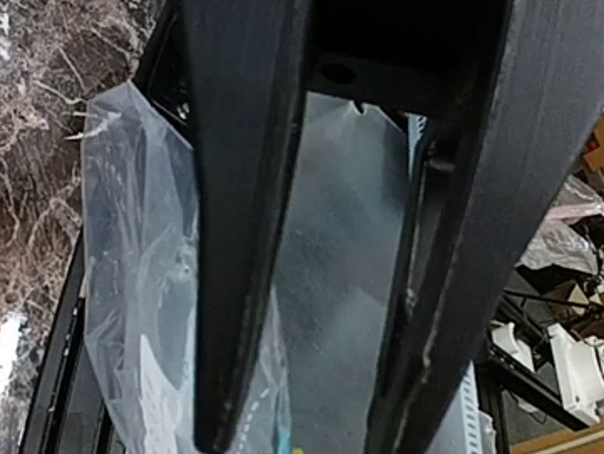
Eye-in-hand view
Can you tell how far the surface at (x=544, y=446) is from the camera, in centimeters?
~206.2 centimeters
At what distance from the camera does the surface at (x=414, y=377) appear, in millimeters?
~72 millimeters
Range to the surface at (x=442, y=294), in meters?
~0.070 meters
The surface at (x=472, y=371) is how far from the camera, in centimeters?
~66.6 centimeters
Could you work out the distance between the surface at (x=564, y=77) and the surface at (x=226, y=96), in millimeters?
~42 millimeters
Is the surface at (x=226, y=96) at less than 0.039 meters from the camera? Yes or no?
no
